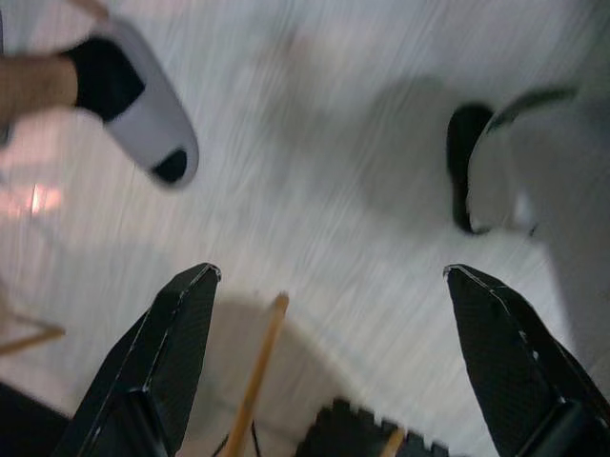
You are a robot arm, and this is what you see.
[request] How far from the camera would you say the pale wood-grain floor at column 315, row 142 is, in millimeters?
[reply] 600
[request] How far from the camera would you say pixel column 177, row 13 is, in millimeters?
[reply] 568
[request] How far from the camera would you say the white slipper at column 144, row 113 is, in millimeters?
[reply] 556
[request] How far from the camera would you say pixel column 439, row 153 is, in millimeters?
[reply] 578
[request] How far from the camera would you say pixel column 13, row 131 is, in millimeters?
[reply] 687
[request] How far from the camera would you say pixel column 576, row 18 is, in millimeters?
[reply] 495
